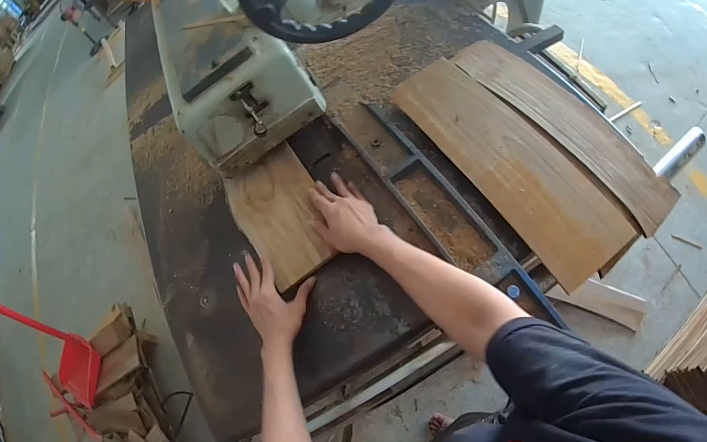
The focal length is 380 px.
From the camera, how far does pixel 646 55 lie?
4.895ft

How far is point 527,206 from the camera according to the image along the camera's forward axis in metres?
0.55

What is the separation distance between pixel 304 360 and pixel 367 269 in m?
0.19

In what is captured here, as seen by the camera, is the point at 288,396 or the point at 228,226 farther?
the point at 228,226

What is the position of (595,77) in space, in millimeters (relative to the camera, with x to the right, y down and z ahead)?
(1223, -760, 1539)

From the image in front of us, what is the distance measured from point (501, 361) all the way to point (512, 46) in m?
0.70

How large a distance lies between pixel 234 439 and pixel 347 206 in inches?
20.29

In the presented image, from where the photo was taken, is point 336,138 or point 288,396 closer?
point 288,396

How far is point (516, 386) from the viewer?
268mm

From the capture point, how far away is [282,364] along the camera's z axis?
0.52 meters

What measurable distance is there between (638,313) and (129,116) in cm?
202.1

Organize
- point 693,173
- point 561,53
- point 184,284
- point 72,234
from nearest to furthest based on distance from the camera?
point 184,284, point 693,173, point 561,53, point 72,234

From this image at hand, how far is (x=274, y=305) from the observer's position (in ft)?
1.93

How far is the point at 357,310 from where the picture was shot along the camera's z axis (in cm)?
61.5

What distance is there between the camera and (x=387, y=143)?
27.52 inches

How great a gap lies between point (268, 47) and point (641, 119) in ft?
5.75

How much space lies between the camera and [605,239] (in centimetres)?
48.1

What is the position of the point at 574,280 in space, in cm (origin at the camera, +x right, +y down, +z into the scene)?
(33.1, 8.8, 48.9)

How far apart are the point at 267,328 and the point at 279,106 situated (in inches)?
15.63

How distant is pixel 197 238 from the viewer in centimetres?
78.2

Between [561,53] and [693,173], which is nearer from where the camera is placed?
[693,173]

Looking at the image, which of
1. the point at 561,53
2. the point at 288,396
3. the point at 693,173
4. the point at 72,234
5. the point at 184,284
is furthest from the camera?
the point at 72,234

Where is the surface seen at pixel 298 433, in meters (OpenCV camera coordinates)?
(-0.076, 0.271, 0.424)
